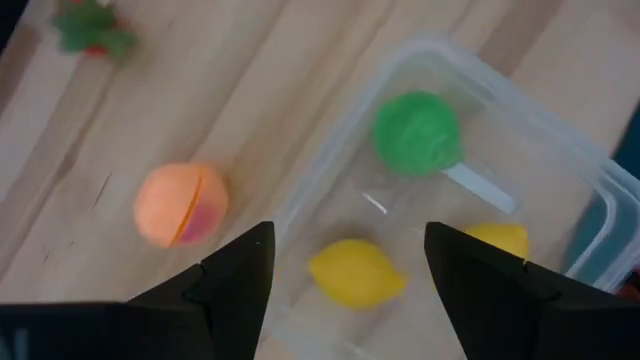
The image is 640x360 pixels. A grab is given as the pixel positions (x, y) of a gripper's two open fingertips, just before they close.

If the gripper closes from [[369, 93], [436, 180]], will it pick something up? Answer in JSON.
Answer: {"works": true}

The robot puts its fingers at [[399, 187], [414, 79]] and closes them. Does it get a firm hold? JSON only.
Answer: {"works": true}

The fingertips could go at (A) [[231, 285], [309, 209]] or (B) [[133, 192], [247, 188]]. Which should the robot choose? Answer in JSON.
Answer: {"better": "B", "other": "misses"}

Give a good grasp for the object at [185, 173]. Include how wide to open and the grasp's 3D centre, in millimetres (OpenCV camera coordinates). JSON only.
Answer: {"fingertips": [[157, 151], [222, 243]], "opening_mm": 71, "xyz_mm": [-85, 10, 208]}

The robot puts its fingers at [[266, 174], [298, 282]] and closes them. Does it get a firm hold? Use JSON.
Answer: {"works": false, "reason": "misses"}

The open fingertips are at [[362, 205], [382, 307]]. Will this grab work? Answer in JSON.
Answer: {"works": true}

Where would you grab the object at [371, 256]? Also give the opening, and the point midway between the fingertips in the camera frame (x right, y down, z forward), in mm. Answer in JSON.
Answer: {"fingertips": [[294, 271], [414, 261]], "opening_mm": 83, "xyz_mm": [22, 57, 222]}

